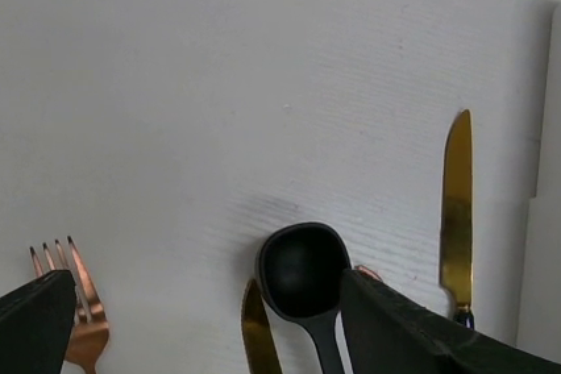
Approaching the gold knife at pixel column 265, row 368 to sweep it over to the gold fork at pixel column 90, row 336: come at it from the right or left, in camera terms?
Answer:
right
If crop_x is updated from the gold fork at pixel column 90, row 336's center x to the black spoon at pixel column 303, row 260's center x, does the crop move toward the left or right?
Answer:
right
If I nudge the black spoon at pixel column 303, row 260 horizontally to increase its separation from the gripper, does it move right or left?
Answer:
right
